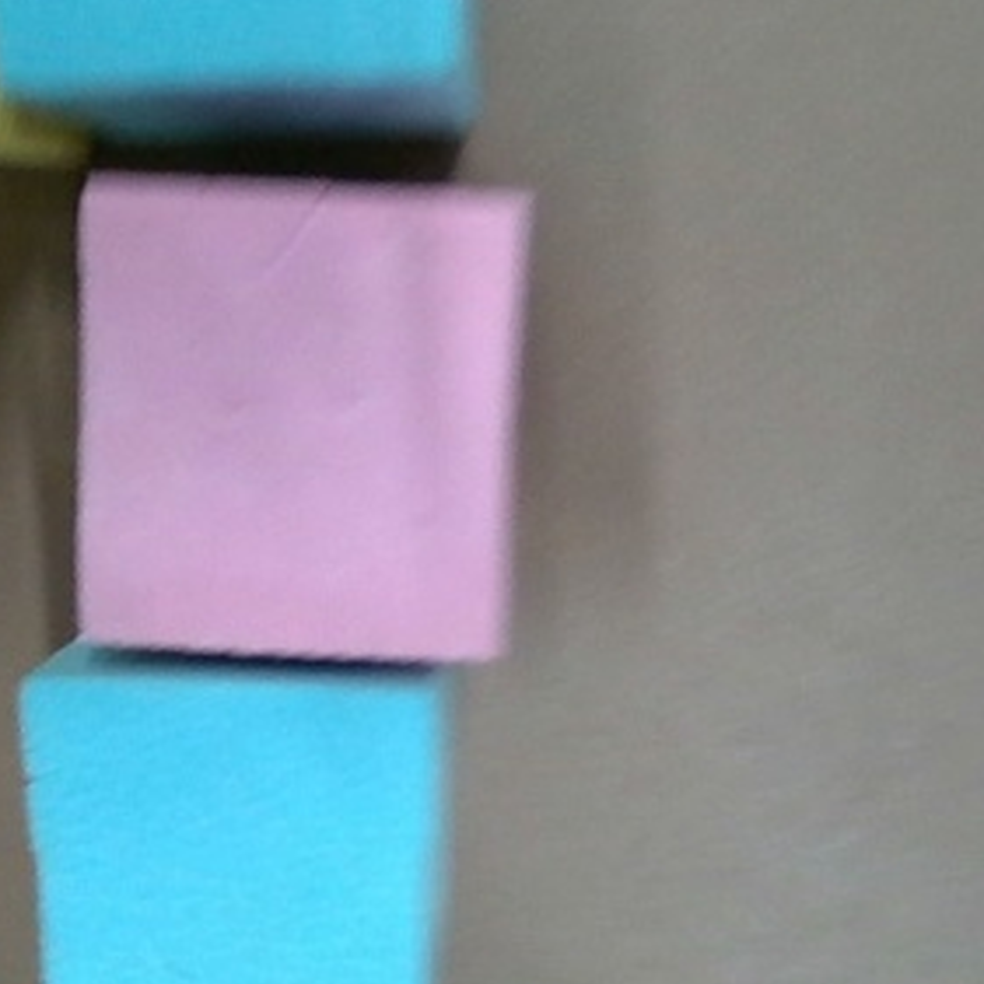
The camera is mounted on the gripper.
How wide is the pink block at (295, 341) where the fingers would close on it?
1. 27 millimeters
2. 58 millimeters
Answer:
2
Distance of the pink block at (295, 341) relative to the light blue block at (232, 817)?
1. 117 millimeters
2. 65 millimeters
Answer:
2
